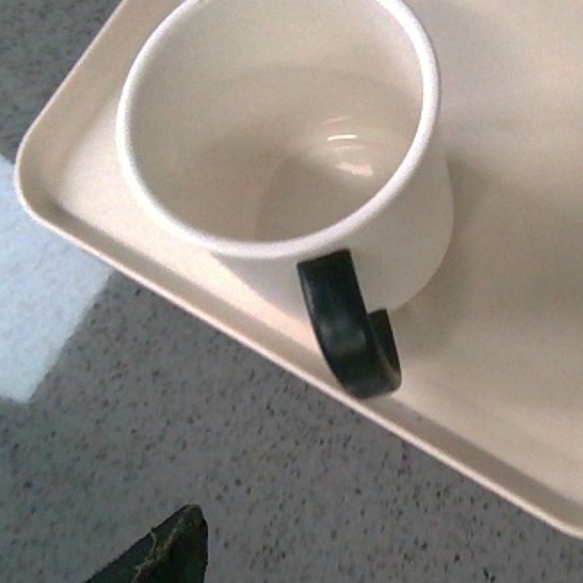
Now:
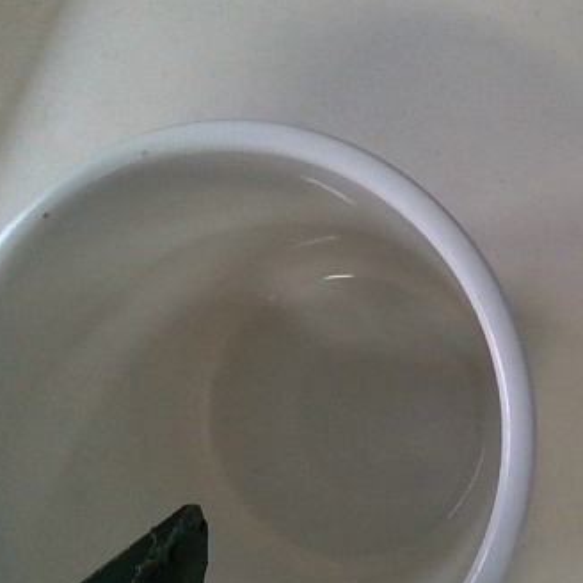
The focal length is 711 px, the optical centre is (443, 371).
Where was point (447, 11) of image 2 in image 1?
out of view
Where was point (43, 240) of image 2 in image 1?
[193, 17]
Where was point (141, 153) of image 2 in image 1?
out of view
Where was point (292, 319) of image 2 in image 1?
[314, 168]
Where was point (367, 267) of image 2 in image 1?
[367, 138]
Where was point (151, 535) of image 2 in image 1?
on the gripper
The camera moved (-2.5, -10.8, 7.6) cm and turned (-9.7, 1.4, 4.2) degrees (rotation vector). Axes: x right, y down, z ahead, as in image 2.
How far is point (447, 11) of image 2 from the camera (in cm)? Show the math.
Match in image 1: out of view, so can't triangulate
Depth ≈ 18.8 cm
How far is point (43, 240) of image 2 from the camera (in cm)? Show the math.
Match in image 1: (193, 17)
Lens distortion: small
With the camera's turn undone = (193, 17) rotated by (9.7, -1.4, -4.2) degrees = (112, -130)
Parallax in y = -130 - 240 = -370 px
Pixels from centre = -130 - 371 = -501 px
Depth = (focal length × move down - pixels from centre × move ahead) / parallax = (711 × (-10.8) - (-501) × 7.6) / (-370) = (-7678.8 - (-3807.6)) / (-370) = -3871.2 / (-370) = 10.5 cm
